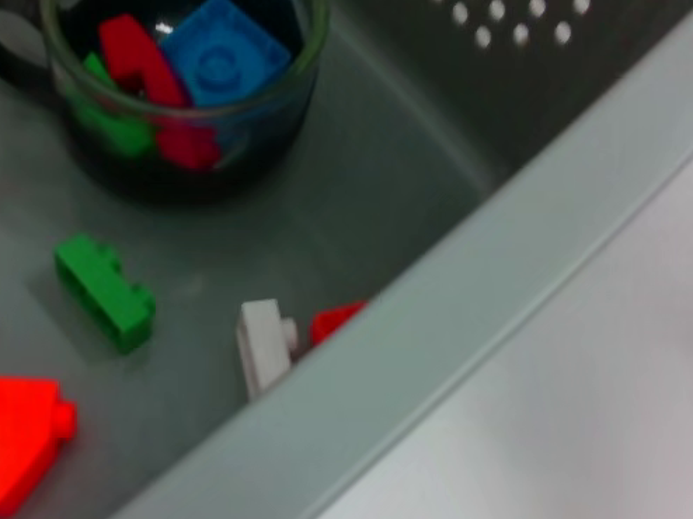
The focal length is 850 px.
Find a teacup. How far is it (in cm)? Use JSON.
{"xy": [180, 89], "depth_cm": 22.5}
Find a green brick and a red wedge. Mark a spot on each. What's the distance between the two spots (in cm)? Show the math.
Green brick: pixel (105, 289), depth ≈ 21.3 cm
Red wedge: pixel (11, 443), depth ≈ 19.4 cm
Difference in the image plane ≈ 4.0 cm
Depth difference = 21.3 − 19.4 = 1.9 cm
Total distance = √(difference in the image plane² + depth difference²) = √(4.0² + 1.9²) = 4.4 cm
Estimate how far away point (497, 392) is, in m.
0.244
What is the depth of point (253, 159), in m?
0.224
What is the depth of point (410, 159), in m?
0.253
